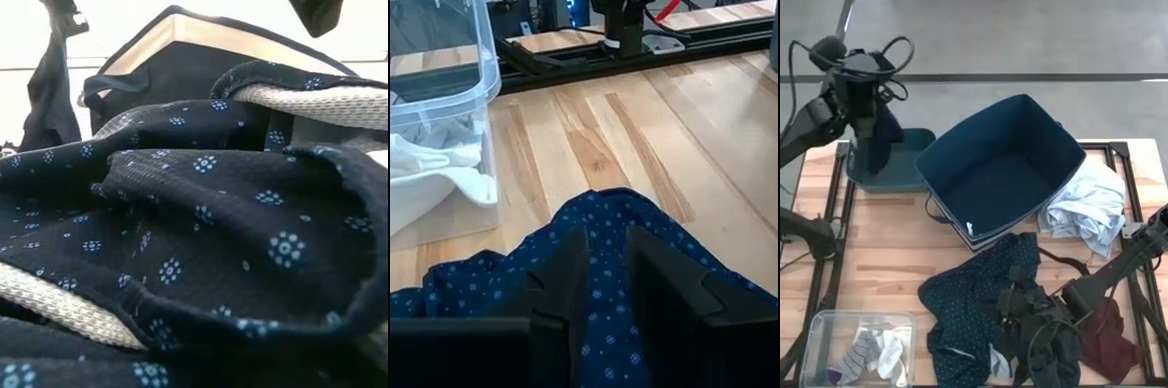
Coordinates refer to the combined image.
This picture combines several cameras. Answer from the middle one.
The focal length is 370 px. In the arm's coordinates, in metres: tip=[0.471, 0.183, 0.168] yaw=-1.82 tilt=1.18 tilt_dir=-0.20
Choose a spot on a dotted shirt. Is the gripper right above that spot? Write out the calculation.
Dotted shirt: pixel (607, 226)
Spot straight below the gripper: (622, 361)
Gap right in the image ≈ -0.003 m
Gap up in the image ≈ 0.125 m
Image right, in the arm's axes = (cos(yaw), sin(yaw)) = (cos(-1.82), sin(-1.82)) = (-0.247, -0.969)
Image up, in the arm's axes = (-sin(yaw), cos(yaw)) = (0.969, -0.247)
Move = gap right × image right + gap up × image up = -0.003 × (-0.247, -0.969) + 0.125 × (0.969, -0.247) = (0.122, -0.028) m
Goal = tip + move = (0.471, 0.183) + (0.122, -0.028) = (0.593, 0.155) m
Distance to move = √(0.122² + (-0.028)²) = 0.125 m
Lined up (within 0.02 m)? 0.125 ≥ 0.02, so no
